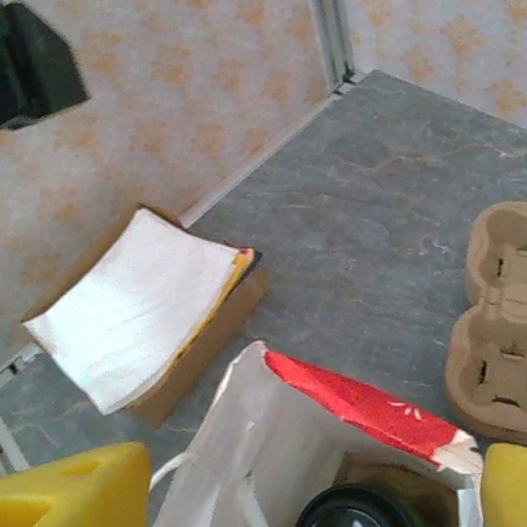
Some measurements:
> Should the brown pulp cup carrier near (522, 317) go left or right, in this view, to end up in line with the gripper?
A) right B) left
B
> Would a 30 inches advance along the gripper axis leave the fingertips short of the level of the brown pulp cup carrier near (522, 317)?
A) Yes B) No
B
